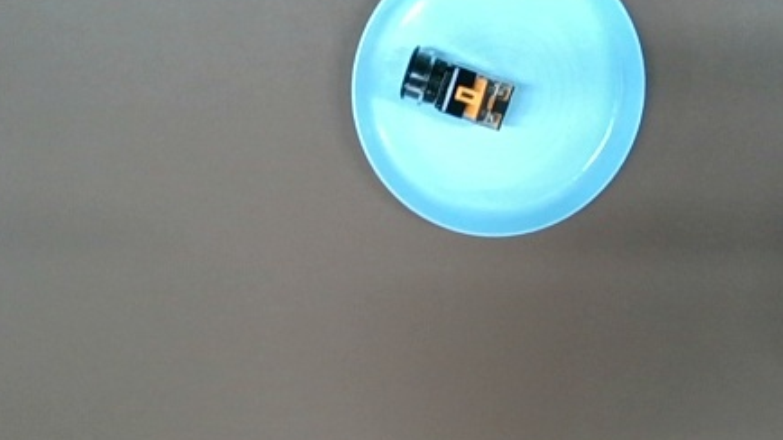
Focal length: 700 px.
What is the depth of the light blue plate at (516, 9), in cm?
44.6
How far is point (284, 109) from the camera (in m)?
0.47
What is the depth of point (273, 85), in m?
0.46
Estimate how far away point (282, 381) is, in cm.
54.1
